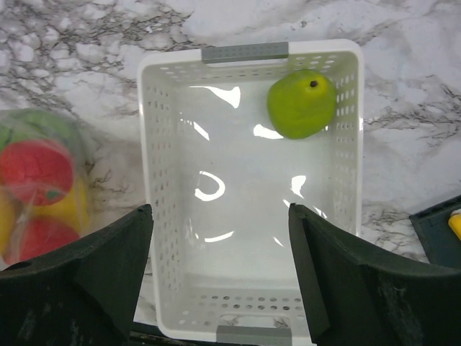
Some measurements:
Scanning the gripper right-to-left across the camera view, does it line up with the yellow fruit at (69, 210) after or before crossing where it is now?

after

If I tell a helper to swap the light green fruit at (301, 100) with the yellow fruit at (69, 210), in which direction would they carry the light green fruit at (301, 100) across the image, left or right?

left

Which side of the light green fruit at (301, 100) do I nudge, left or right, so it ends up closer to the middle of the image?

right

